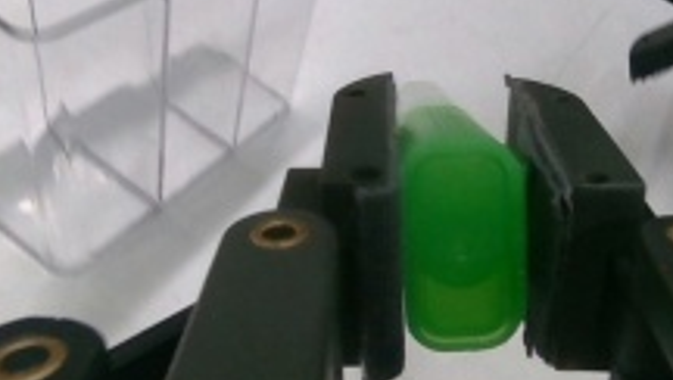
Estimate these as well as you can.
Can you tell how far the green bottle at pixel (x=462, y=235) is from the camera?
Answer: 3.8 inches
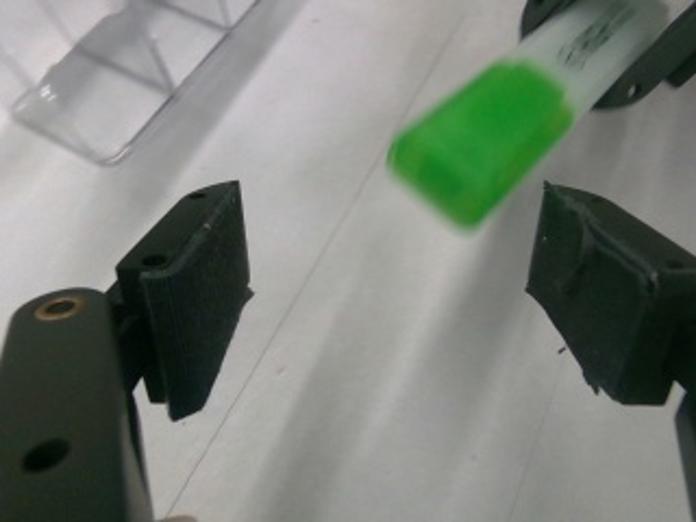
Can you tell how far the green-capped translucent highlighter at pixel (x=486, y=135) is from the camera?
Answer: 3.9 inches
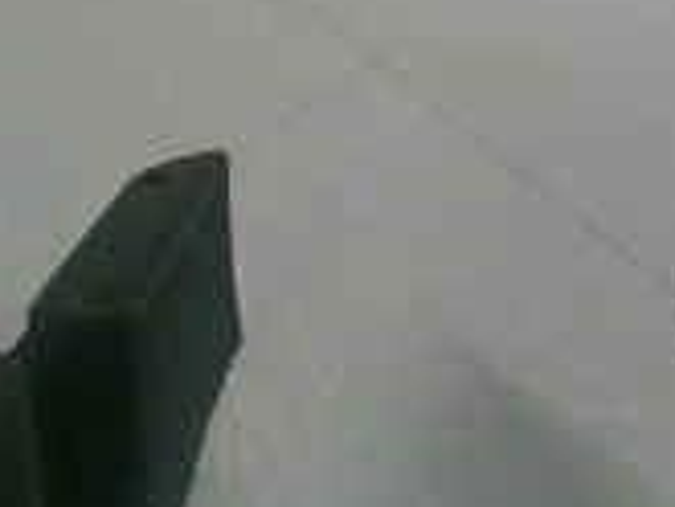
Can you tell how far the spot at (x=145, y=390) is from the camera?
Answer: 2.8 inches
